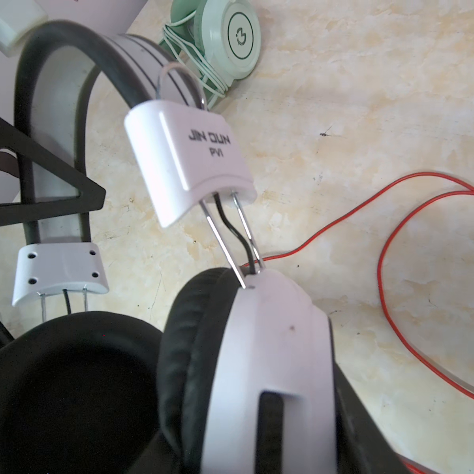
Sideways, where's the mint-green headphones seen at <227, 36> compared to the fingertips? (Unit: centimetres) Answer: 4.7 to the left
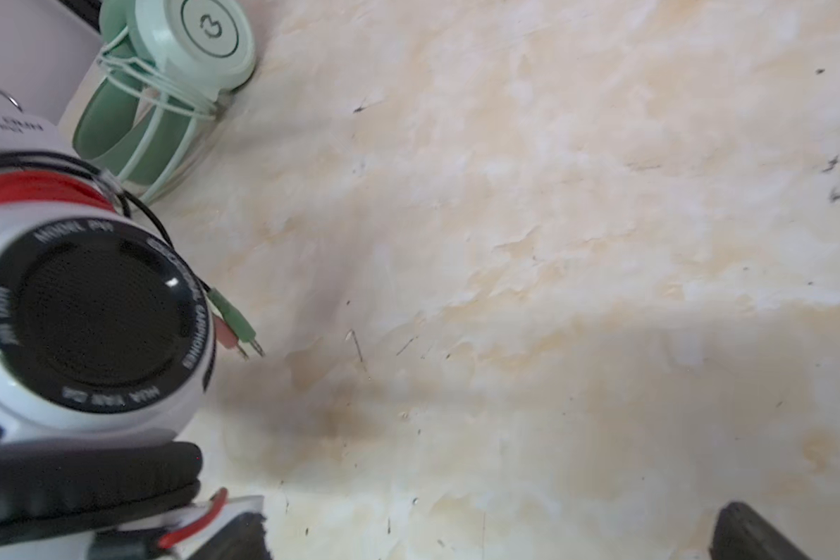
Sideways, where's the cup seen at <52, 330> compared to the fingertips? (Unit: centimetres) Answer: 13.7 to the left
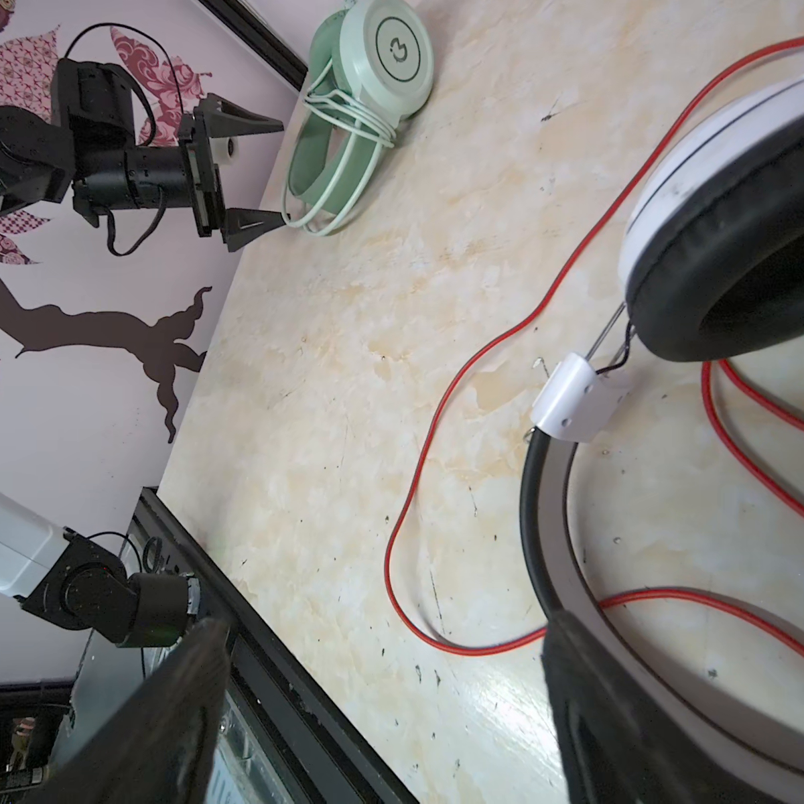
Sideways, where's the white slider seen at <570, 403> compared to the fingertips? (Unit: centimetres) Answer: 8.0 to the right
